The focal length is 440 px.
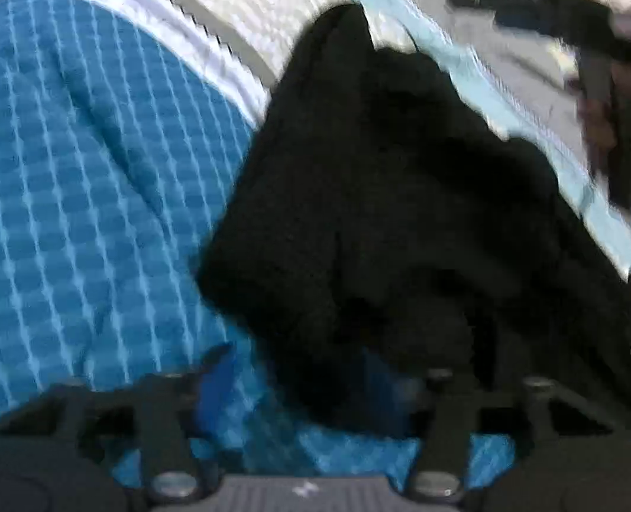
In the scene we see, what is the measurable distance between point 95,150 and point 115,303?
0.189ft

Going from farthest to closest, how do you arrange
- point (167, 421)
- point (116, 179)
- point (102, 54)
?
1. point (102, 54)
2. point (116, 179)
3. point (167, 421)

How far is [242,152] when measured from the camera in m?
0.193

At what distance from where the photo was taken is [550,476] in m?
0.057

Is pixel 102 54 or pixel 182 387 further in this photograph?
pixel 102 54

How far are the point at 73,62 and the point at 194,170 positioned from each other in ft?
0.245

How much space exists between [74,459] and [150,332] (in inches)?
2.81

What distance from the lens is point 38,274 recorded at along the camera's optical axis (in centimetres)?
11.6

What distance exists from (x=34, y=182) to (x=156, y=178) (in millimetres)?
48

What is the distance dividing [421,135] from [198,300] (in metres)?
0.140

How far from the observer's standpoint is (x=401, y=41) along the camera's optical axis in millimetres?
434

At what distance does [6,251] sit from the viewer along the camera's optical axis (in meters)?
0.111

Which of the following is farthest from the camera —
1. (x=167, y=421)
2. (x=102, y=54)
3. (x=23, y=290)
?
(x=102, y=54)

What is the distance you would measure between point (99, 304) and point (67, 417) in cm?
5.5

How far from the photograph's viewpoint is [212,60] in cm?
21.1

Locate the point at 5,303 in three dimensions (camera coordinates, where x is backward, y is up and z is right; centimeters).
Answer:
(-10.5, -1.4, -9.1)

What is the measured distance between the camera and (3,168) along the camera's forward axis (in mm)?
118

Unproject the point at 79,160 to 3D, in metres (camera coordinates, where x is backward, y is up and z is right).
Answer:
(-0.136, 0.033, -0.082)

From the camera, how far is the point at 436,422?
0.079 metres

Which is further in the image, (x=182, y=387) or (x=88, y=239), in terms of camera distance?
(x=88, y=239)

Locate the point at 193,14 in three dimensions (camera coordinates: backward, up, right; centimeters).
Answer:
(-21.4, 13.5, -6.8)

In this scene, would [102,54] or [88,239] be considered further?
[102,54]

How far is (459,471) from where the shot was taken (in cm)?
6.3
